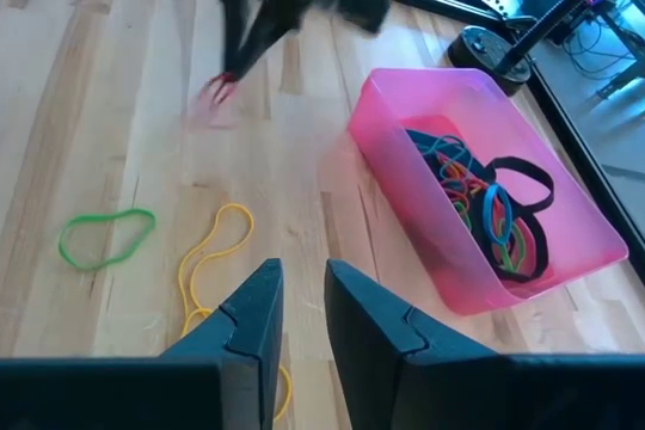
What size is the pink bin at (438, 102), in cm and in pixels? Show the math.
True span ≈ 26.2 cm
Opposite edges: (421, 70), (544, 290)
Apparent span = √((544 − 421)² + (290 − 70)²) = 252 px
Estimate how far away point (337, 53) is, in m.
0.511
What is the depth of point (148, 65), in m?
0.393
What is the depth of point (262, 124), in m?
0.399
